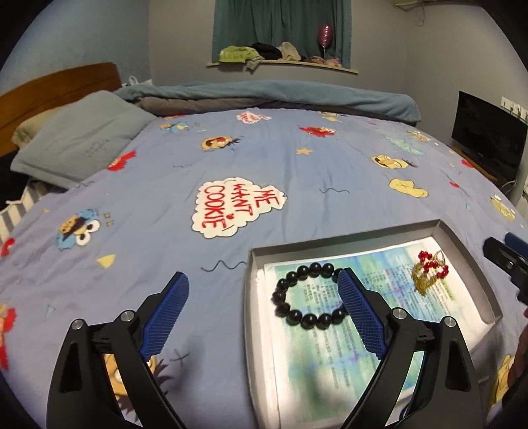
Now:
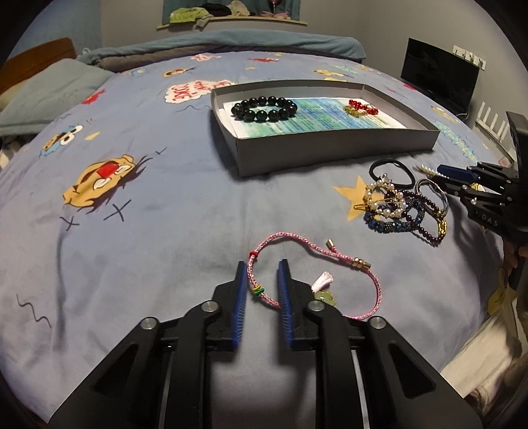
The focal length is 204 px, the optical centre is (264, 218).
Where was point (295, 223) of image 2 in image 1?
out of view
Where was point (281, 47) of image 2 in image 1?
[334, 106]
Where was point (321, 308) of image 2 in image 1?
on the gripper
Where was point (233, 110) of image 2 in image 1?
[274, 294]
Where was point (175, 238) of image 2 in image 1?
out of view
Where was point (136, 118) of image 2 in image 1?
[155, 255]
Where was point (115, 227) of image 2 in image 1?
out of view
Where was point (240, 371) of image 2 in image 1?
out of view
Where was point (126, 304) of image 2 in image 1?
out of view
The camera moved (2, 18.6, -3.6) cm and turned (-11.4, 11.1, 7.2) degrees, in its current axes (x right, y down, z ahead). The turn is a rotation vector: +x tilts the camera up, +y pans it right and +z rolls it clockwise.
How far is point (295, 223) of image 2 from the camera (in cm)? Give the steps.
In image 1: out of view, so can't triangulate
Estimated depth ≈ 13.8 cm
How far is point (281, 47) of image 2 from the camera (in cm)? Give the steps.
In image 1: (334, 106)
Lens distortion: too large to triangulate
Estimated depth ≈ 86.8 cm
